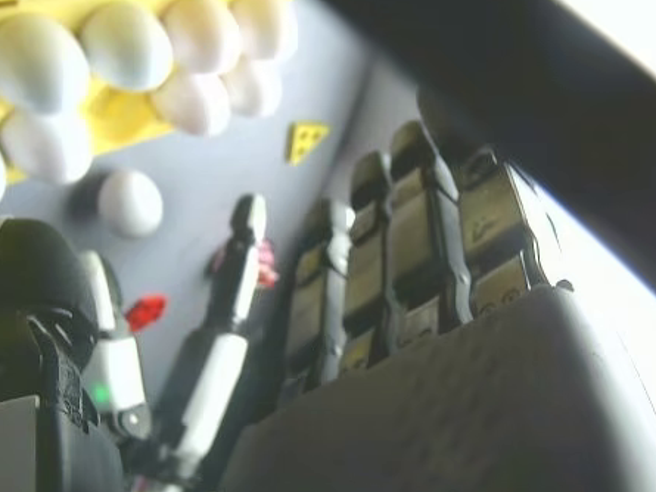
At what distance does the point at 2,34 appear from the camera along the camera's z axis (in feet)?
0.557

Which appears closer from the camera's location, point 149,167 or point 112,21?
point 112,21

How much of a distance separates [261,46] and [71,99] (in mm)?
101

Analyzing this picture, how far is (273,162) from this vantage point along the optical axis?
1.353 feet

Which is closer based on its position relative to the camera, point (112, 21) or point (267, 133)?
point (112, 21)

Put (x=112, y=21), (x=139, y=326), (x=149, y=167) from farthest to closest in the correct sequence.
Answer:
(x=139, y=326) > (x=149, y=167) > (x=112, y=21)

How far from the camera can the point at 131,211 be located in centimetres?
27.8

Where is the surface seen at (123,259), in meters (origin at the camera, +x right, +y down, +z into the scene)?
(-0.151, 0.010, 0.351)

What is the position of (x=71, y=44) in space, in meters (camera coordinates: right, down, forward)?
(-0.094, -0.074, 0.179)

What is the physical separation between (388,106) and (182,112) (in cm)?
28.9

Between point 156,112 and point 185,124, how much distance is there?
0.051 feet

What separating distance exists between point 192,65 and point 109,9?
1.59 inches

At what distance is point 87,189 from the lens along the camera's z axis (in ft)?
0.915

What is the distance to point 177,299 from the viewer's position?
0.459 m

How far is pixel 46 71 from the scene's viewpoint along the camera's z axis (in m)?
0.173

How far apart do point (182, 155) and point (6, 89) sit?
147mm

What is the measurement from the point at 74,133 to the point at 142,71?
3.9cm

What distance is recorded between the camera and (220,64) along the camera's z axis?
223 millimetres

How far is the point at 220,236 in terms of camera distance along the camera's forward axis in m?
0.433

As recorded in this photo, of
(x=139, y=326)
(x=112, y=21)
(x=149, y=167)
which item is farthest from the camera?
(x=139, y=326)

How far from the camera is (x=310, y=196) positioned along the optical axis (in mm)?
514

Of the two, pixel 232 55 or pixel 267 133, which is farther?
pixel 267 133

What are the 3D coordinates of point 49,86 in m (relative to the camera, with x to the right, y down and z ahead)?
(-0.100, -0.057, 0.174)
